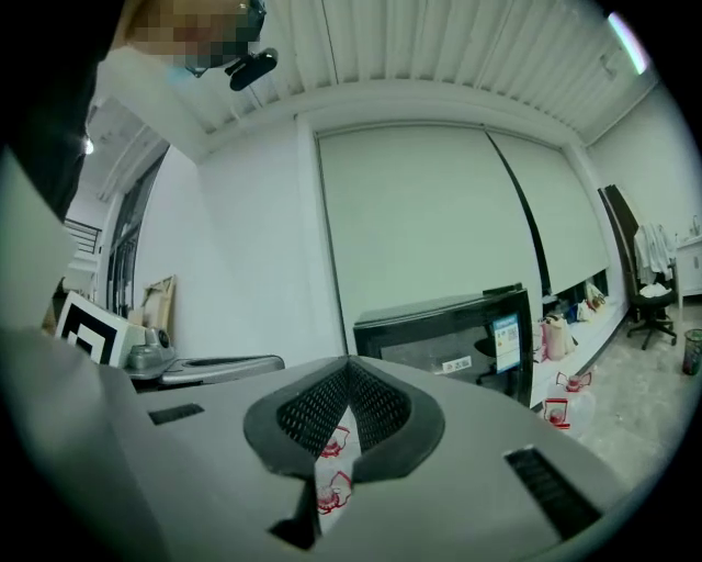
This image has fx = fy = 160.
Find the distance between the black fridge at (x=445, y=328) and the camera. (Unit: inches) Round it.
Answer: Its depth is about 11 in.
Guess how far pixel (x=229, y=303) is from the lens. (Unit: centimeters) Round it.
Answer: It's about 97 cm away.
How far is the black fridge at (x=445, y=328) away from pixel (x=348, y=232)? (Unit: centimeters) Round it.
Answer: It comes to 94 cm.
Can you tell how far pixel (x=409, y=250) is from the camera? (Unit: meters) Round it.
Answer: I'd estimate 1.06 m.
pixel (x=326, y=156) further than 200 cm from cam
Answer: No
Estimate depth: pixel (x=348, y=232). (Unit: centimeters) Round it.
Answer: Estimated at 110 cm.
